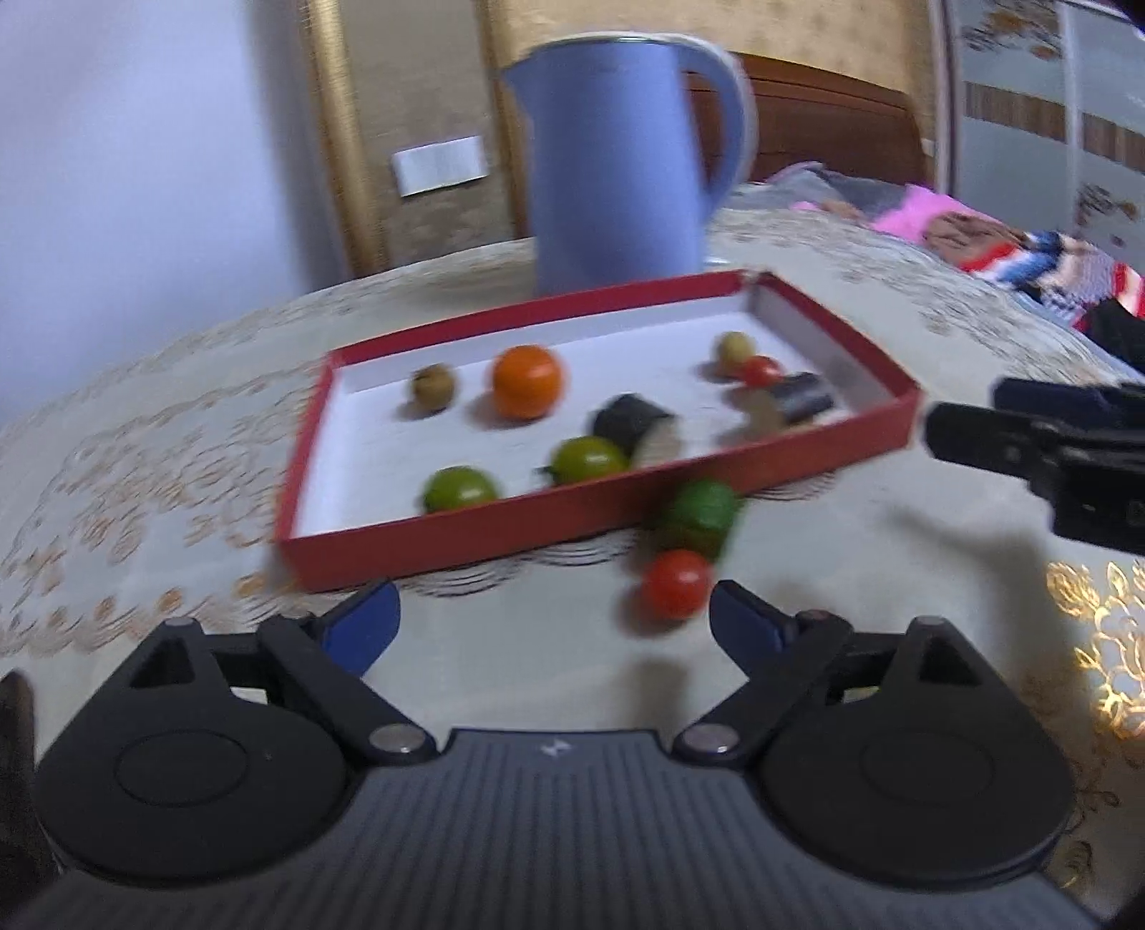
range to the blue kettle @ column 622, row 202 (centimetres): 37.7
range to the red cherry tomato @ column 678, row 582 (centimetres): 17.7
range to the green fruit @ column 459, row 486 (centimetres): 21.3
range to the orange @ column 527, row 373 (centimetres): 28.1
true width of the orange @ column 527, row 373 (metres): 0.038
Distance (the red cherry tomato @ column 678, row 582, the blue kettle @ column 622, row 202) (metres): 0.311
